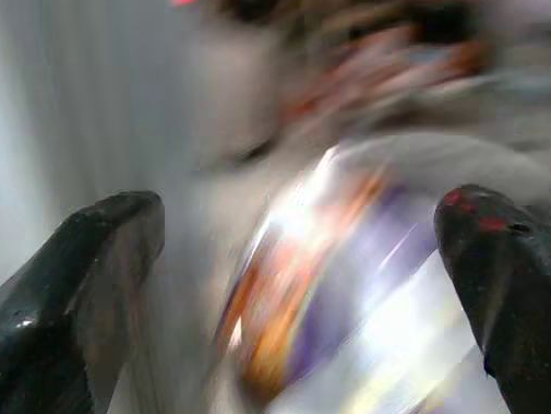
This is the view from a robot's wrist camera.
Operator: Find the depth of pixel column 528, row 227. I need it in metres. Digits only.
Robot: 0.077
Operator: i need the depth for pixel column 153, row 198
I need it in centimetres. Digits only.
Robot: 9.9
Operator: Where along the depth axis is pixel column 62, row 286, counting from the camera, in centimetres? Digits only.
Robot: 6.3
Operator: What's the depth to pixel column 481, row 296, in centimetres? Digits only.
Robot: 8.2
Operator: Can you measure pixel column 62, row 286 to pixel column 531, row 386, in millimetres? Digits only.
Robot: 73
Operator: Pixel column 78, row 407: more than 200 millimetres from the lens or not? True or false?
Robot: false
